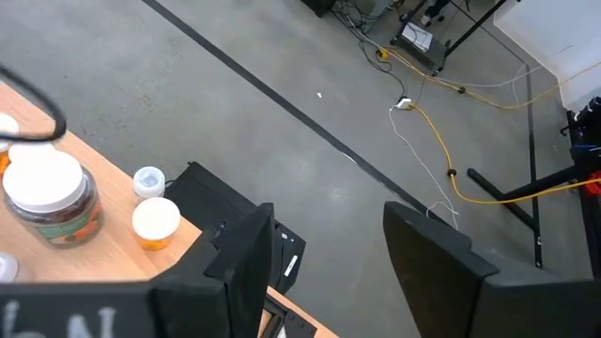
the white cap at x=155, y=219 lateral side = left
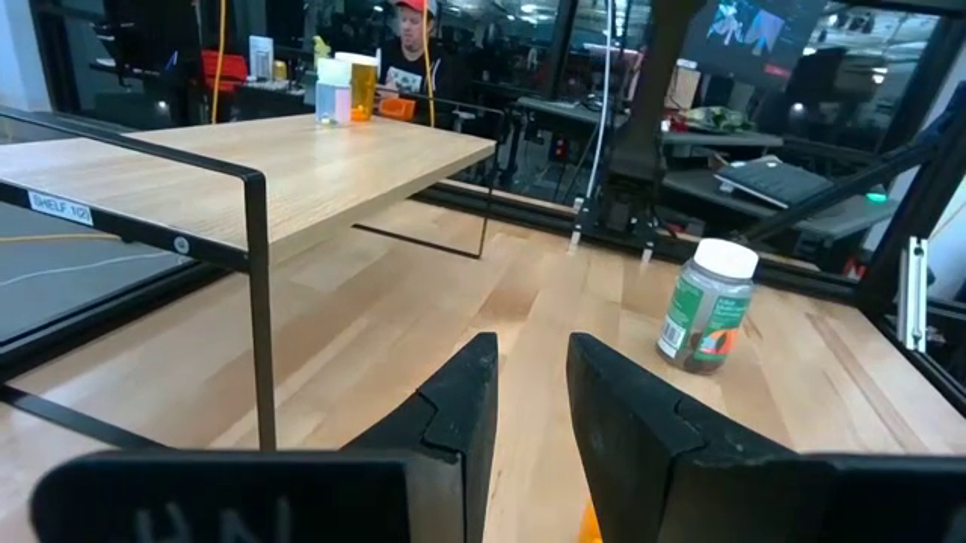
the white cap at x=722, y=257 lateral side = right
